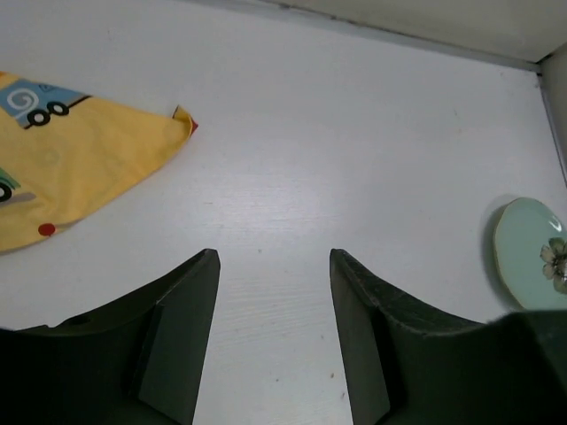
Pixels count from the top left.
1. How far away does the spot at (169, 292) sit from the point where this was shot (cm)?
It's 9.4 centimeters away.
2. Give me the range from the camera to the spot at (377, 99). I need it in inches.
Somewhere near 21.2 inches.
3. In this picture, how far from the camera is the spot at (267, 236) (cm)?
That's 42.0 centimeters.
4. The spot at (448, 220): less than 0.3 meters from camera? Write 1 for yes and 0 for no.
0
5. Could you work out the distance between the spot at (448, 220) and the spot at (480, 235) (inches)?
About 2.7 inches apart.
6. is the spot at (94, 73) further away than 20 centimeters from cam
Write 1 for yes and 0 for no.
1
